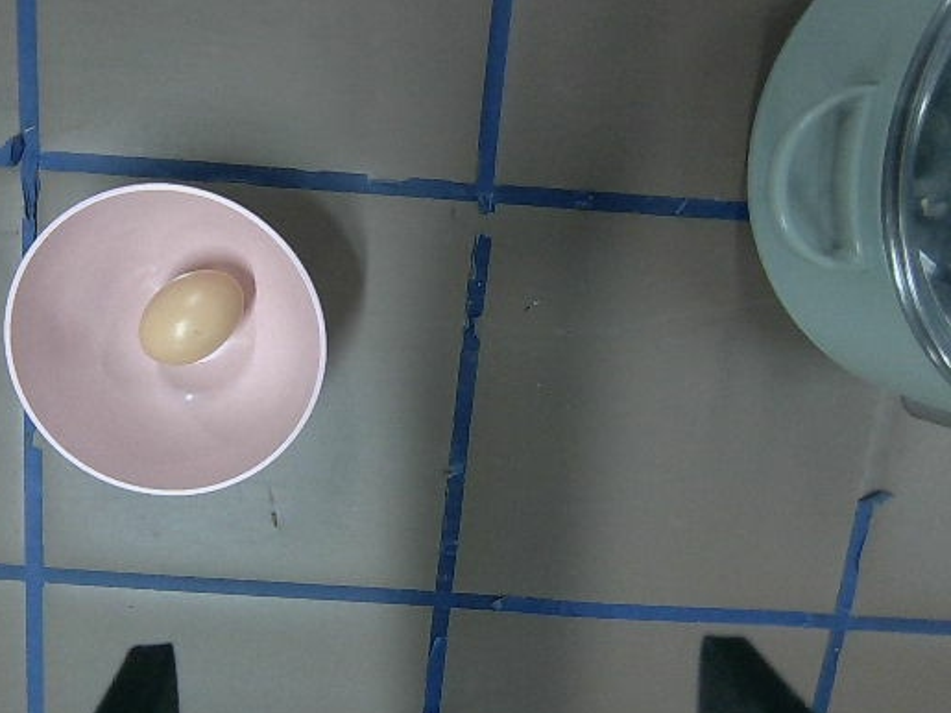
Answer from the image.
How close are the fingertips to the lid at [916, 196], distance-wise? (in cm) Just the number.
28.4

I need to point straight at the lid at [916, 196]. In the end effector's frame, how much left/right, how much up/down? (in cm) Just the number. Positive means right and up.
[19.7, 9.9]

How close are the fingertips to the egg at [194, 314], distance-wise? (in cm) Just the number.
29.1

